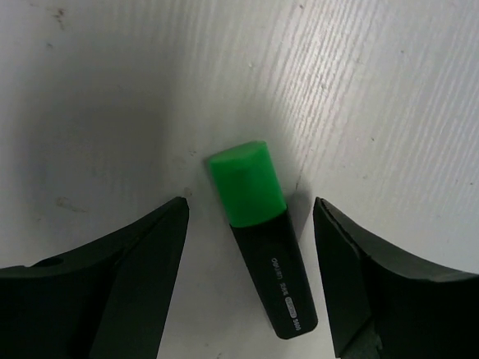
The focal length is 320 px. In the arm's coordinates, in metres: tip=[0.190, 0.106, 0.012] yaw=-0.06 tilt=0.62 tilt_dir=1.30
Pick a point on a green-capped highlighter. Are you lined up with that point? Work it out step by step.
Green-capped highlighter: at (243, 172)
Going straight down, the gripper lands at: (249, 204)
Error right in the image ≈ -0.004 m
Error up in the image ≈ 0.019 m
Image right, in the arm's axes = (cos(yaw), sin(yaw)) = (cos(-0.06), sin(-0.06)) = (0.998, -0.060)
Image up, in the arm's axes = (-sin(yaw), cos(yaw)) = (0.060, 0.998)
Move = error right × image right + error up × image up = -0.004 × (0.998, -0.060) + 0.019 × (0.060, 0.998) = (-0.003, 0.019) m
Goal = tip + move = (0.190, 0.106) + (-0.003, 0.019) = (0.187, 0.125) m
Distance to move = √((-0.003)² + 0.019²) = 0.019 m
Lined up (within 0.02 m)? 0.019 < 0.02, so yes
